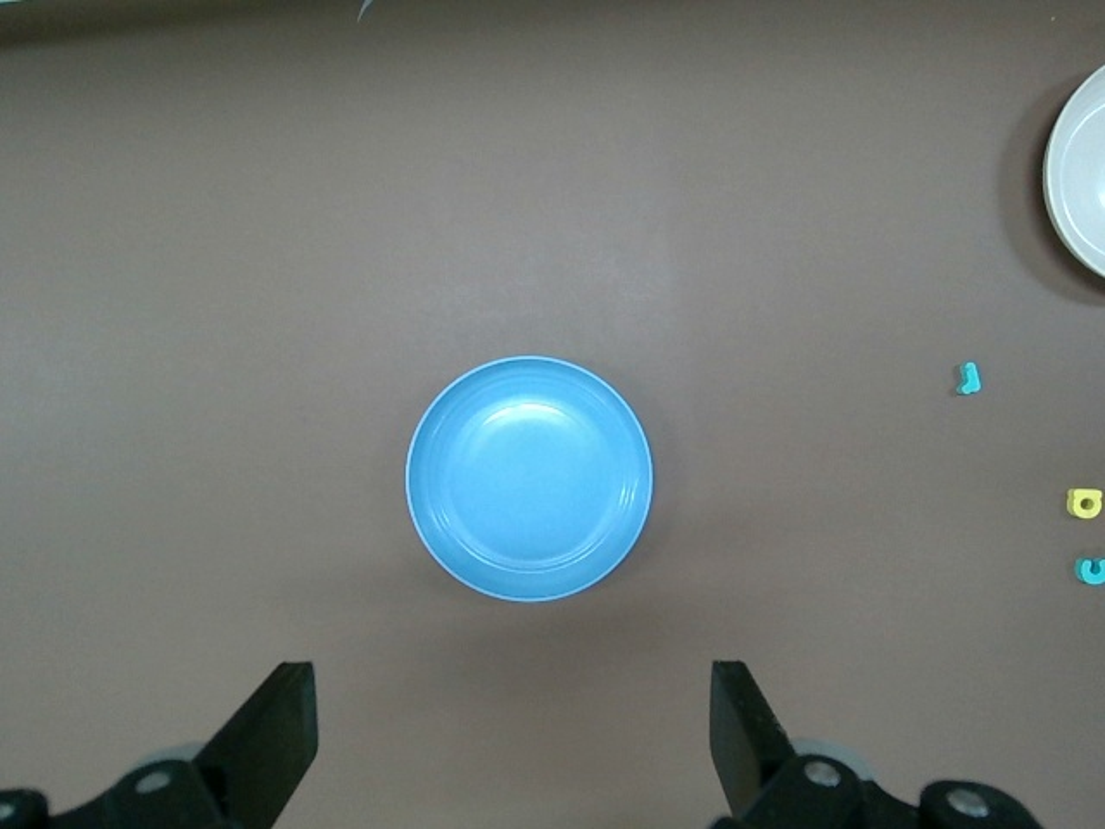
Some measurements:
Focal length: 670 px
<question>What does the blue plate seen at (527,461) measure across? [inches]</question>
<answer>~7.8 in</answer>
